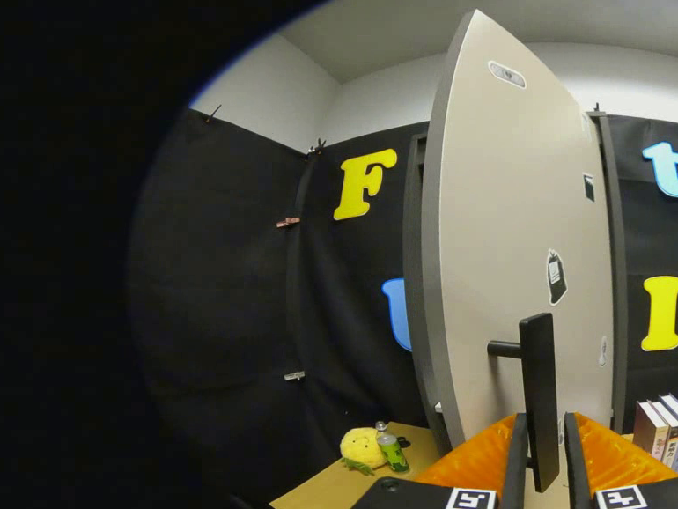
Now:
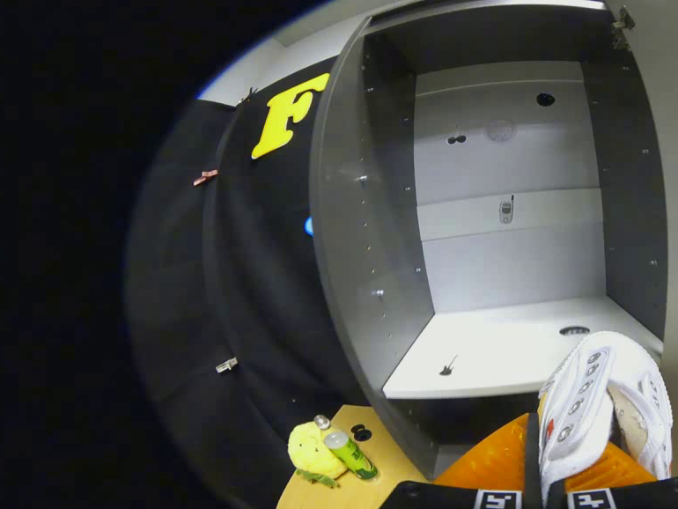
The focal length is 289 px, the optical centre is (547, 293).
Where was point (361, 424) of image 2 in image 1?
[403, 436]
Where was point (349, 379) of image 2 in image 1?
[401, 403]
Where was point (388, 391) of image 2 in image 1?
[437, 408]
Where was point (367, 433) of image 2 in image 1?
[406, 443]
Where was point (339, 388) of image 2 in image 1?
[391, 408]
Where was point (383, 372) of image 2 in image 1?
[435, 398]
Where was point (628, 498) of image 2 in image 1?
on the gripper
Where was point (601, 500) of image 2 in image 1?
on the gripper
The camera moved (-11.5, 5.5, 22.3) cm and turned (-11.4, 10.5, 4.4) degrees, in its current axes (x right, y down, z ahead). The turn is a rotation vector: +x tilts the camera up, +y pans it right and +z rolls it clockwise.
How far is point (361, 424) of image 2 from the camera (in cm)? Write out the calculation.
Same point in image 1: (403, 436)
Lens distortion: too large to triangulate
Depth by eye ≈ 55.8 cm
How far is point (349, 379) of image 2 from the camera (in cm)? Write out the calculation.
Same point in image 1: (401, 403)
Lens distortion: too large to triangulate
Depth by eye ≈ 61.0 cm
